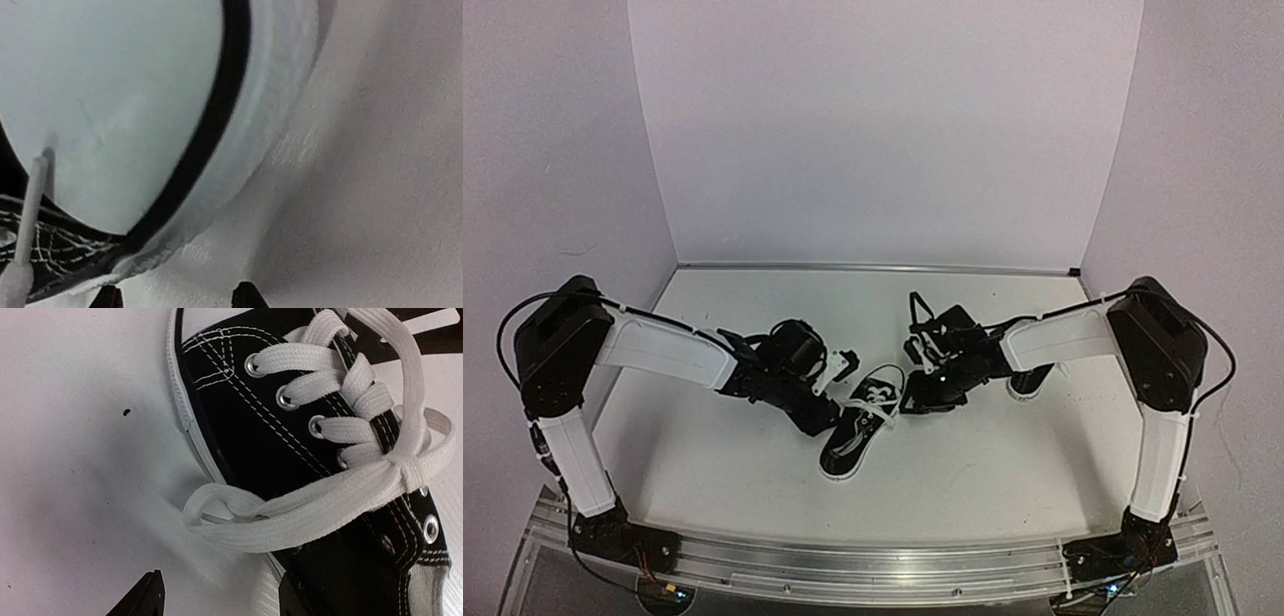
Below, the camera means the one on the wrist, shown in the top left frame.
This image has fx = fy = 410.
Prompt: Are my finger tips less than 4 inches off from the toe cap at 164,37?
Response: yep

